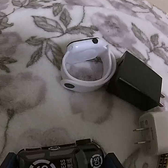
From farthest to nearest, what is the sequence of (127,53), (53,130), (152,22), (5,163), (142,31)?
(152,22), (142,31), (127,53), (53,130), (5,163)

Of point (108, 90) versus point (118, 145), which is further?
point (108, 90)

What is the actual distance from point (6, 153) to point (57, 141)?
48 mm

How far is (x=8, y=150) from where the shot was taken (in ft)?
0.33

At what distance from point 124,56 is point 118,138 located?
0.08m

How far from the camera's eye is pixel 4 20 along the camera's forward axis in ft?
0.57

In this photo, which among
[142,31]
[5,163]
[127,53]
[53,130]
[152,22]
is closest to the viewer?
[5,163]

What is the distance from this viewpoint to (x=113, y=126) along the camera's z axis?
0.432 ft

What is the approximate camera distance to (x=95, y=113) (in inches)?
5.26

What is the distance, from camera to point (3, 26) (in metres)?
0.17

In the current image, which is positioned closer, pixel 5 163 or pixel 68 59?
pixel 5 163

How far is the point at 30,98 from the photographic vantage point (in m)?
0.13

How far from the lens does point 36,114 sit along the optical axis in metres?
0.12

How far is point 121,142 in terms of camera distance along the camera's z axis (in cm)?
12.6

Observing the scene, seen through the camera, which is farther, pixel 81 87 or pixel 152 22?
pixel 152 22

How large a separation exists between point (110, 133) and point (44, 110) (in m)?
0.07

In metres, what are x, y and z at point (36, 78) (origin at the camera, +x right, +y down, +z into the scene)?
(-0.047, -0.007, 0.138)

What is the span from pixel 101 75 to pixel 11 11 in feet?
0.57

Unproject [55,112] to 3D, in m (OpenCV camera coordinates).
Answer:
(-0.026, 0.025, 0.126)

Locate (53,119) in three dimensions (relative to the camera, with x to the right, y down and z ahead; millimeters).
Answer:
(-27, 31, 123)

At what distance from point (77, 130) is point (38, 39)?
0.12 meters

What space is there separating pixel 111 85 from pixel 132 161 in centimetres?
7.7

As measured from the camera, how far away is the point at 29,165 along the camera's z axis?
0.08 m
